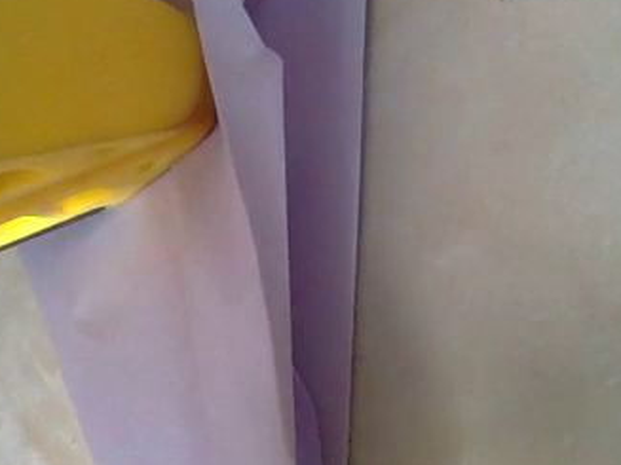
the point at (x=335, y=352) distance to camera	0.096 metres
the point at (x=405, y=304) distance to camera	0.088 metres
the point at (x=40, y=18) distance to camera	0.090 metres
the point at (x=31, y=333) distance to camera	0.169 metres
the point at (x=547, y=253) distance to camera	0.075 metres
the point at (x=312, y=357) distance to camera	0.099 metres
